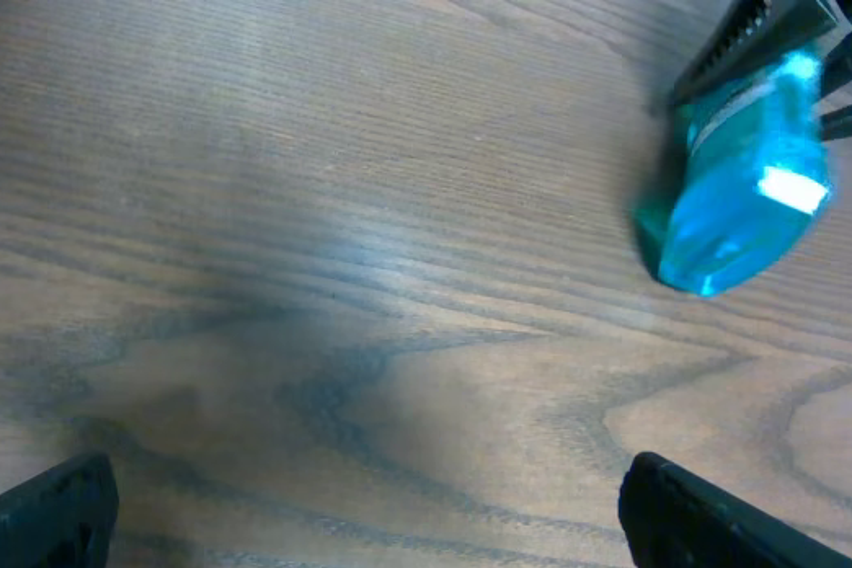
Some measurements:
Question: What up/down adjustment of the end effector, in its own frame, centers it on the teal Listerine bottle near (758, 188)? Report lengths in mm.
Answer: 20 up

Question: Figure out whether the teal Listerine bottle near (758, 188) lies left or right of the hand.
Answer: right

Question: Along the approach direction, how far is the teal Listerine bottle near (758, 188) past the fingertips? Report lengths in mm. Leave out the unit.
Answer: 128

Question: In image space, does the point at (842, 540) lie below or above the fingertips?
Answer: below

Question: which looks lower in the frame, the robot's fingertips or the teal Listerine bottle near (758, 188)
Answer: the robot's fingertips

